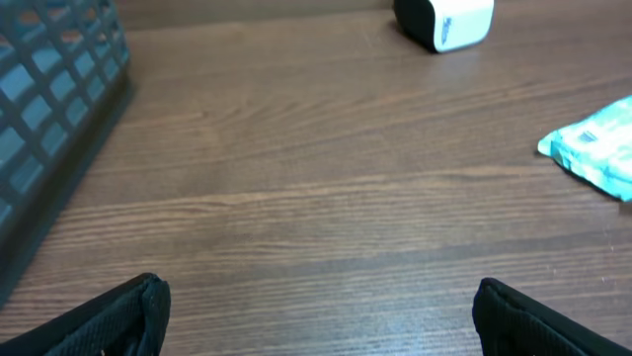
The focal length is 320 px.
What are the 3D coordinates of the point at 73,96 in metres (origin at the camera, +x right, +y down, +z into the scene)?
(-0.195, -0.066, 0.255)

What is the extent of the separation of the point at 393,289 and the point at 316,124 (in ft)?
0.585

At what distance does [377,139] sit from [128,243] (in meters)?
0.221

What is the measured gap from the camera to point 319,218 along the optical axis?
0.240 metres

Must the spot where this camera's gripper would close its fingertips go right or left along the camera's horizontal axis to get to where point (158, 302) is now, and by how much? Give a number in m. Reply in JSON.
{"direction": "left", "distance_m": 0.046}

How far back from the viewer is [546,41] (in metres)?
0.421

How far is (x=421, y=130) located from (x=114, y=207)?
0.276 metres

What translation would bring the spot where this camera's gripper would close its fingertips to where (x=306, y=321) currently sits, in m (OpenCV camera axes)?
(-0.005, 0.050, 0.093)

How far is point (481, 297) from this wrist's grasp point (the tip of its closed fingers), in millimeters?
49

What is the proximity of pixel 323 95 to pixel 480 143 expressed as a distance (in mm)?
167

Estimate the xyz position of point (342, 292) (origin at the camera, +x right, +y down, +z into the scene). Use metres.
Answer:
(0.016, 0.070, 0.200)

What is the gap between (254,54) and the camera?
43.3cm

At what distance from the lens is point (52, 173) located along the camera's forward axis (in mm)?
237

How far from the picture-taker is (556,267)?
0.669ft

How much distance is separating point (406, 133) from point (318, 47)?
0.207 m

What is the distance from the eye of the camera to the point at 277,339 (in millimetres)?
182

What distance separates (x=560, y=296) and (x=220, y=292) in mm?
208

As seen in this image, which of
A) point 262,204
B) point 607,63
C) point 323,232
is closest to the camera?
point 323,232

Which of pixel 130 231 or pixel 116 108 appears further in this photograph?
pixel 116 108

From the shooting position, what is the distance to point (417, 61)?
39.8 cm

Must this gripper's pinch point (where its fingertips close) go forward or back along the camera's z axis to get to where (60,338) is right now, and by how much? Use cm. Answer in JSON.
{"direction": "back", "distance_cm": 3.6}

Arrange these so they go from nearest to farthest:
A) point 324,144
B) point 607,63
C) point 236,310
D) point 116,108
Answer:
point 236,310 < point 324,144 < point 116,108 < point 607,63

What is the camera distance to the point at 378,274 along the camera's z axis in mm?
206

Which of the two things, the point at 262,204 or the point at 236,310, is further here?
the point at 262,204

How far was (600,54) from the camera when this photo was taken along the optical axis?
15.33 inches

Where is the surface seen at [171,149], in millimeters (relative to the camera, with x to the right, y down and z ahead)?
(-138, -28, 302)

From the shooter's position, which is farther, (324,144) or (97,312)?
(324,144)
